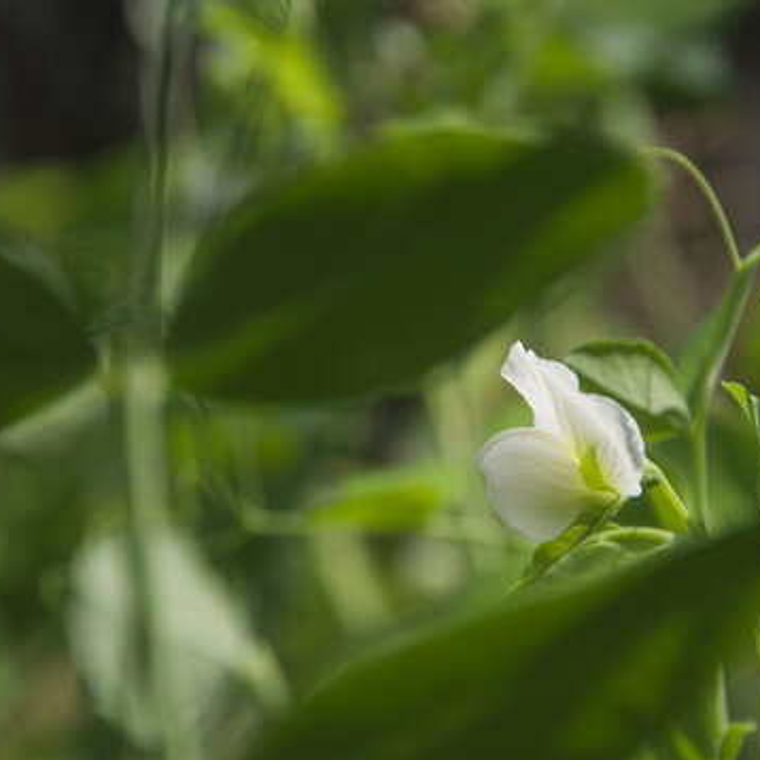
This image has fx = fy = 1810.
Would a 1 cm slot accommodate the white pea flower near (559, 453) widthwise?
No.

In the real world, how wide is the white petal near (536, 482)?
Around 1.5 cm.

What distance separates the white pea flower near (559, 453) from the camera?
Around 27.9 cm.

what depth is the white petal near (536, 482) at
Around 27.7 cm.

